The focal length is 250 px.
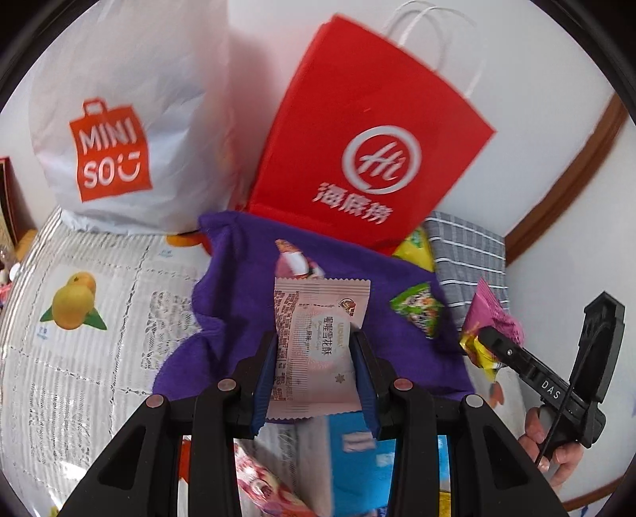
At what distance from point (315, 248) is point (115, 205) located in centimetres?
23.4

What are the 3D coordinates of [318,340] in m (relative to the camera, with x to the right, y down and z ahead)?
(0.002, 0.028, 0.105)

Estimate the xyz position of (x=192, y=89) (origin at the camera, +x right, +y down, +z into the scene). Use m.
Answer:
(-0.086, -0.134, 0.121)

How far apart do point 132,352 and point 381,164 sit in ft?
0.981

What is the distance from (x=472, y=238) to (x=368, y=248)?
0.924 feet

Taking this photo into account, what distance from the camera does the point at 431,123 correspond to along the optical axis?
190mm

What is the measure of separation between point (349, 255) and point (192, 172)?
0.214 m

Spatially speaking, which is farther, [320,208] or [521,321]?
[521,321]

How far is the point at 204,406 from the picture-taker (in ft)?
0.199

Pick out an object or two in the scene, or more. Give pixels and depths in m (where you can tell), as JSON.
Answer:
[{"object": "white plastic shopping bag", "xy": [119, 119]}, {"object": "blue packet", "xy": [358, 457], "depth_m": 0.136}, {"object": "small pink-and-white packet", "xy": [296, 262], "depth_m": 0.212}, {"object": "green packet", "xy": [417, 308], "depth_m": 0.308}, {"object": "red paper bag", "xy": [370, 139], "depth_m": 0.207}, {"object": "fruit-print table cover", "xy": [80, 318]}]

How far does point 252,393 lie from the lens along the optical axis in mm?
70

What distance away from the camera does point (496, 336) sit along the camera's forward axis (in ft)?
0.562

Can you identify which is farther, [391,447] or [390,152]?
[390,152]

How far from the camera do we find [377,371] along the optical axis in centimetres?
8.3

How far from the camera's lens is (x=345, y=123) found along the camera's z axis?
193 mm

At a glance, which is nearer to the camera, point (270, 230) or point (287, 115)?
point (287, 115)

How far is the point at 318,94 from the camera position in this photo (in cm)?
16.8

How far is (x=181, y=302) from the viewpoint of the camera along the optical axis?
20.8cm
